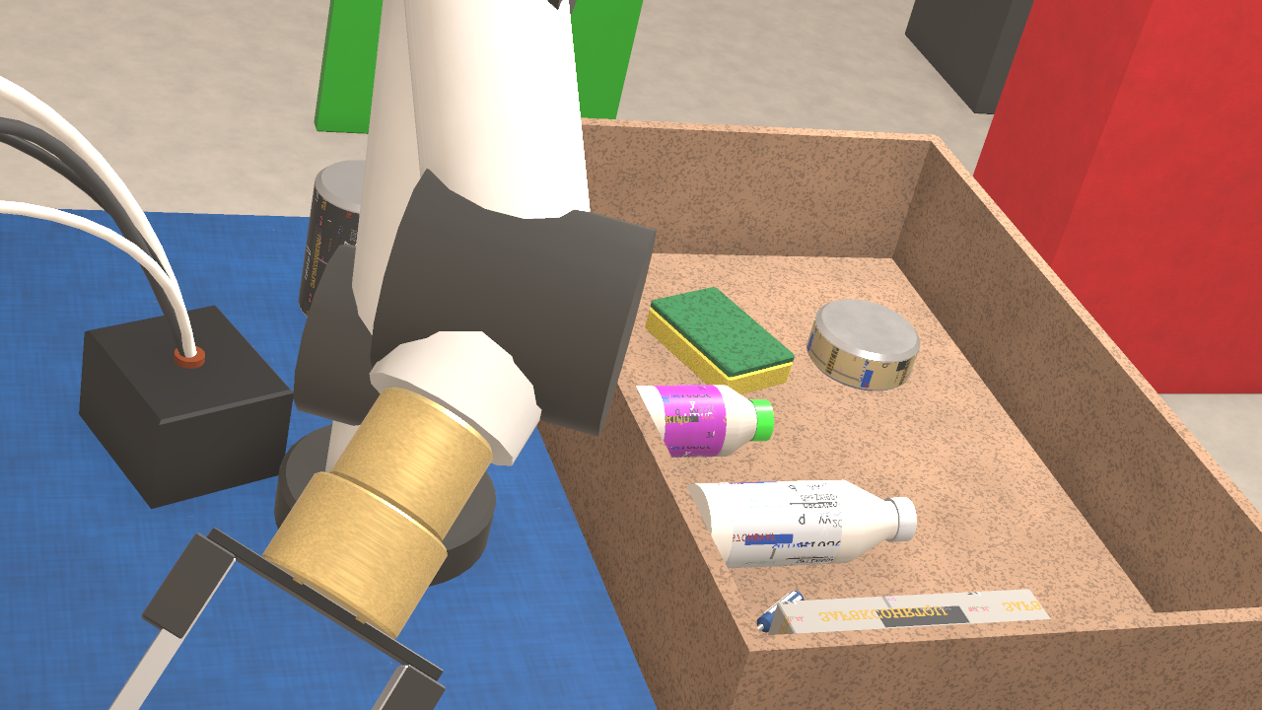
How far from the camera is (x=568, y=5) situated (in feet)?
3.130

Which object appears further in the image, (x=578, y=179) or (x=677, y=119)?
(x=677, y=119)

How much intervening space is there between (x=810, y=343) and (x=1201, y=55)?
70.89 inches

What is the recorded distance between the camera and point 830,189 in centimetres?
161.3

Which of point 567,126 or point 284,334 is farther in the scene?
point 284,334

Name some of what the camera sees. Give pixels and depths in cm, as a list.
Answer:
- sponge (719,340): 145.2 cm

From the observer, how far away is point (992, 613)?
1.142 metres

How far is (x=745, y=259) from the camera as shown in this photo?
1.620 m

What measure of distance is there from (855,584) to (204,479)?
43.2cm

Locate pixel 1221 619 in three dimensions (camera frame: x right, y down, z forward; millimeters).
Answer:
(350, 157, 1138)

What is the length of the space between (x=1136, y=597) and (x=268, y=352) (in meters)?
0.635

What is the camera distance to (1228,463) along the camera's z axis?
334.9 cm

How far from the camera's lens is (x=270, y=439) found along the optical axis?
1229 millimetres

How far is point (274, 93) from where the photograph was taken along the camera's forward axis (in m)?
3.743

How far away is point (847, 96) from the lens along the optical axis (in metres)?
4.309

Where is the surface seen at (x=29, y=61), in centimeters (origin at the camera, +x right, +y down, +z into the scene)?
(-114.2, -55.6, 363.9)

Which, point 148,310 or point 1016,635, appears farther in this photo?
point 148,310

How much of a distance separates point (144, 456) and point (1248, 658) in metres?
0.688
